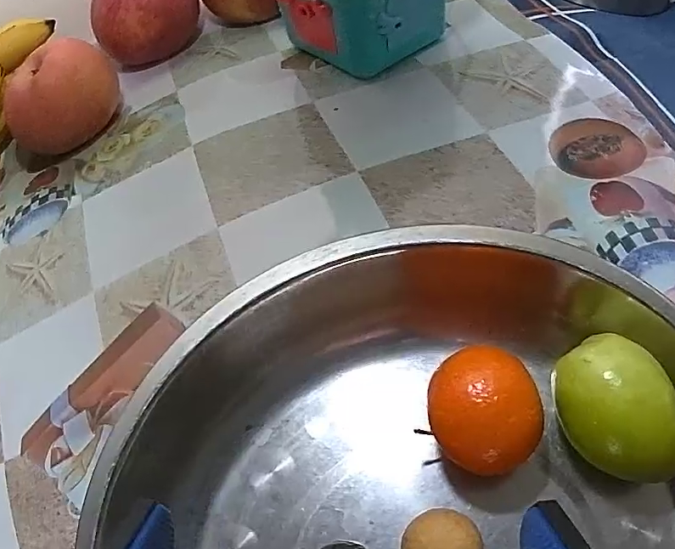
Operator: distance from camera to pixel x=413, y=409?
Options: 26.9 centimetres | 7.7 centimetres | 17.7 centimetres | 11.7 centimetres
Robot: 17.7 centimetres
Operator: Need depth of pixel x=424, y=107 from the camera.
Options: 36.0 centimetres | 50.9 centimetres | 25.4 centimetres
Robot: 25.4 centimetres
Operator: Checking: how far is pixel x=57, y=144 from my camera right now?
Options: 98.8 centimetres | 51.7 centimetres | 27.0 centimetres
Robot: 27.0 centimetres
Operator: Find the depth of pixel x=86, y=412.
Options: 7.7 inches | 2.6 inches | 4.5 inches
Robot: 7.7 inches
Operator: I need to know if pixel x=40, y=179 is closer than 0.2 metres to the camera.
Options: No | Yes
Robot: No
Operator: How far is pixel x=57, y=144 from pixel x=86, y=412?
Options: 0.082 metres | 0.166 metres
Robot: 0.166 metres
